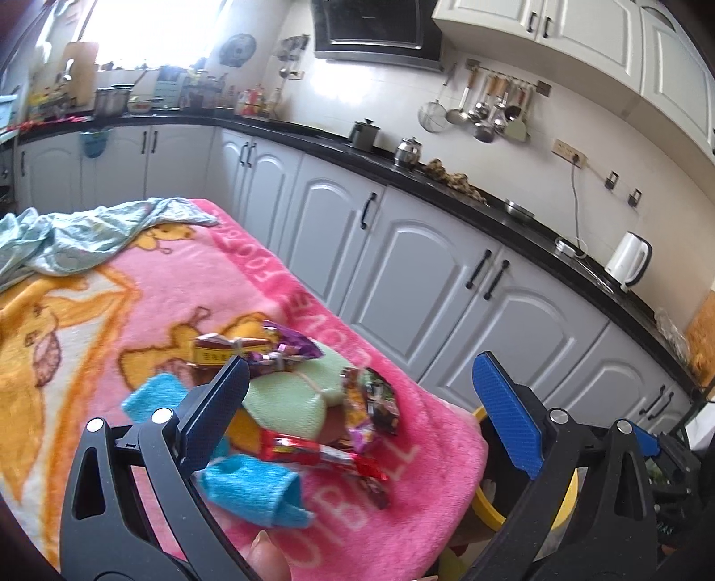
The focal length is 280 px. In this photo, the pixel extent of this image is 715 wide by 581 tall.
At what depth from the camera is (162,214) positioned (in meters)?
0.47

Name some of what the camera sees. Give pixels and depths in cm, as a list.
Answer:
- pink plush blanket [147, 295]: 29.6 cm

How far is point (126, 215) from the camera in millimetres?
393

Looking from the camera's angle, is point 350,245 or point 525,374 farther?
point 350,245

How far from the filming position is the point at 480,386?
0.10 metres

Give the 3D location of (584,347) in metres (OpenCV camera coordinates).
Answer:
(0.646, 0.178, 0.569)

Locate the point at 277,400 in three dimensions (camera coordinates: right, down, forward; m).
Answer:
(-0.071, 0.103, 0.222)

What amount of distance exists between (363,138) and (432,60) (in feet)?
1.86

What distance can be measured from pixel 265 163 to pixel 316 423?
119.6cm

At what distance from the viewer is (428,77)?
43.27 inches

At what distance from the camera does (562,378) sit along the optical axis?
0.62 m

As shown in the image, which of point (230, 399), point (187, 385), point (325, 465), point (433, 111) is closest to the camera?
point (230, 399)

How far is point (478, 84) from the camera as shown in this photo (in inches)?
38.50

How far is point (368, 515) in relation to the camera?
7.00 inches

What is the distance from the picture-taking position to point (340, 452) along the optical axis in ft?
0.66

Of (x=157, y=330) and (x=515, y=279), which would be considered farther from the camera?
(x=515, y=279)

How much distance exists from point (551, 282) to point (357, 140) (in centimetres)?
111.5

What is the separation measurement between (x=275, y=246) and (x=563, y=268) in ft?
3.69
